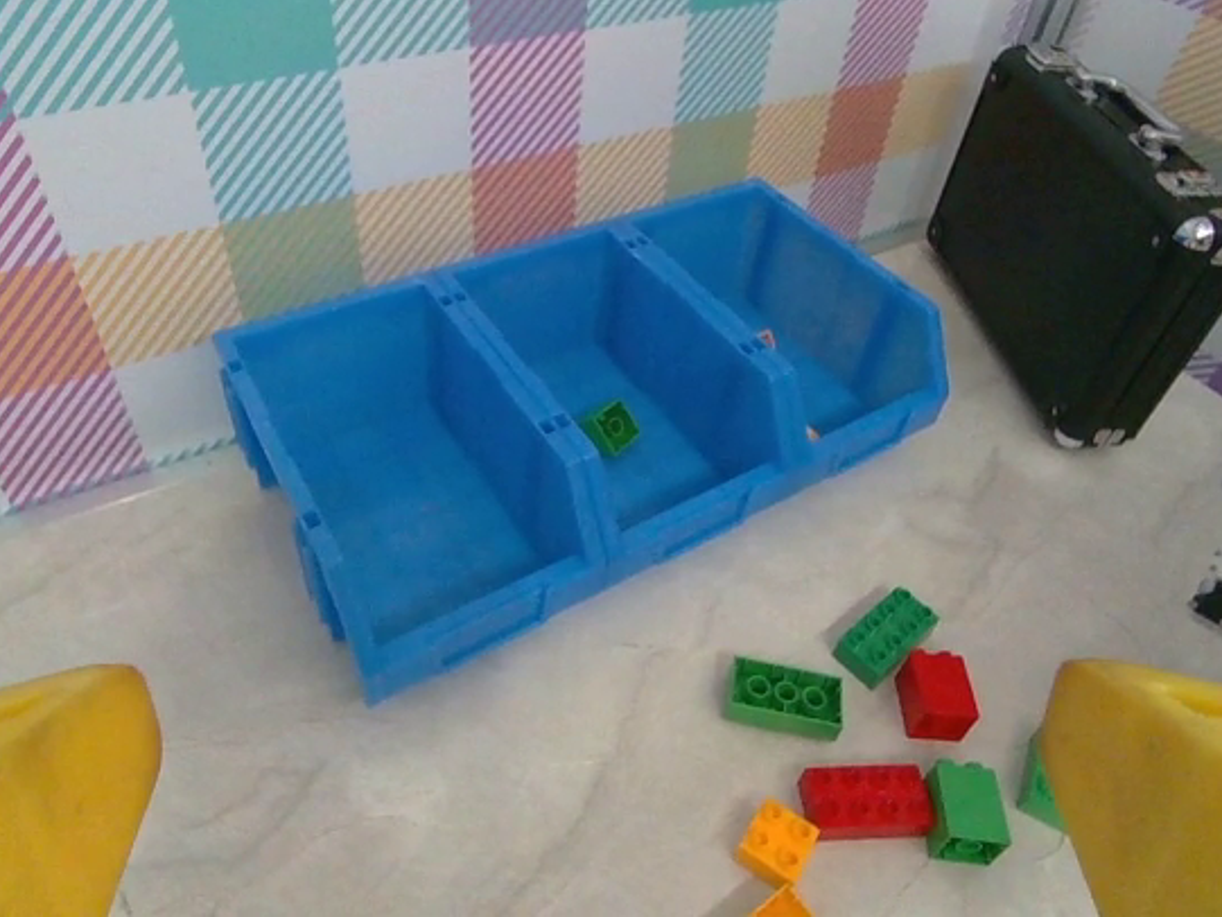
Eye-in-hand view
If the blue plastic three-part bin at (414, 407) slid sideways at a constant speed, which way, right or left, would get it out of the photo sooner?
Left.
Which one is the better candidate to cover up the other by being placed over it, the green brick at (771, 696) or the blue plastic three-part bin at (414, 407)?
The blue plastic three-part bin.
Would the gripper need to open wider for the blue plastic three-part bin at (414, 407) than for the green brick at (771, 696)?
Yes.
